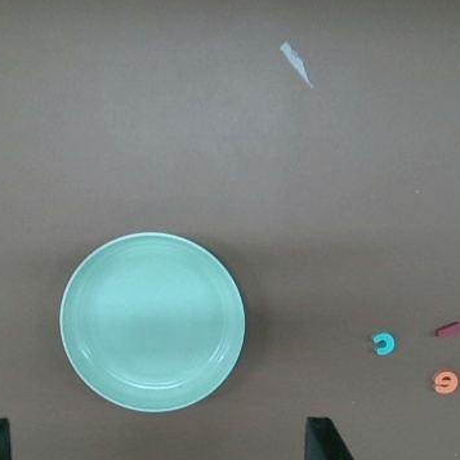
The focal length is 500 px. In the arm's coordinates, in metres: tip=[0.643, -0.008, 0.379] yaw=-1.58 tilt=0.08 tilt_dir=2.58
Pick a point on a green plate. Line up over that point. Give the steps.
Green plate: pixel (152, 322)
Where the gripper would land: (195, 247)
Error right in the image ≈ -0.049 m
Error up in the image ≈ -0.087 m
Image right, in the arm's axes = (cos(yaw), sin(yaw)) = (cos(-1.58), sin(-1.58)) = (-0.009, -1.000)
Image up, in the arm's axes = (-sin(yaw), cos(yaw)) = (1.000, -0.009)
Move = error right × image right + error up × image up = -0.049 × (-0.009, -1.000) + (-0.087) × (1.000, -0.009) = (-0.087, 0.050) m
Goal = tip + move = (0.643, -0.008) + (-0.087, 0.050) = (0.556, 0.042) m
Length of the move = √((-0.087)² + 0.050²) = 0.100 m
Lined up to begin with (within 0.02 m)? 0.100 ≥ 0.02, so no
